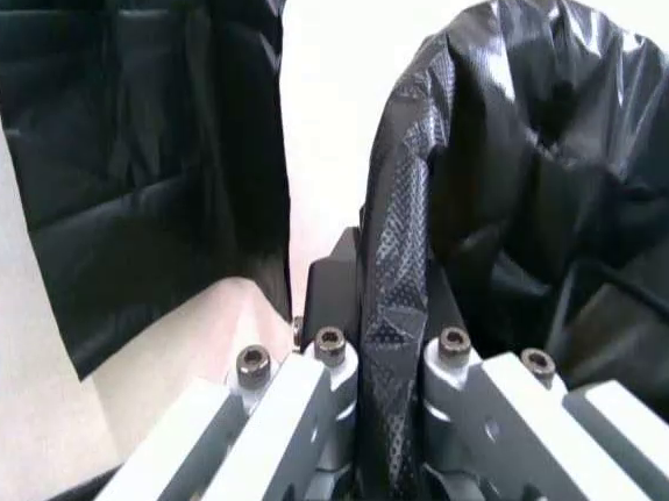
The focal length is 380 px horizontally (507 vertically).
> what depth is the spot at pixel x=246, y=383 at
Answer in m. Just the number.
0.089
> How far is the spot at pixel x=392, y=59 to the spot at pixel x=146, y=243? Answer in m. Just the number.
0.356
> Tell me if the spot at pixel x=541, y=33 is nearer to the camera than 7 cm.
No.
